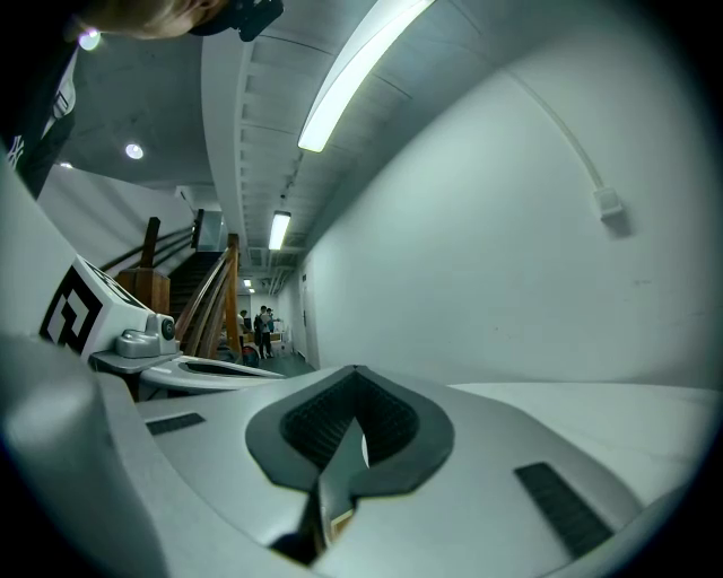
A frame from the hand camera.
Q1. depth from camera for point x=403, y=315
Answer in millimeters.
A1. approx. 1072 millimeters

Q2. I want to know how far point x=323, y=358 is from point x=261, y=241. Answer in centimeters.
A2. approx. 241.2 centimeters

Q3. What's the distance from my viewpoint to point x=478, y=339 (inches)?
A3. approx. 26.2 inches

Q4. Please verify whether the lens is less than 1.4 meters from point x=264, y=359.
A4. no

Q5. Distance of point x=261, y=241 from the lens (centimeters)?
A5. approx. 292.4 centimeters

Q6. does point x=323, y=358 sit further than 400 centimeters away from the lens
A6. no

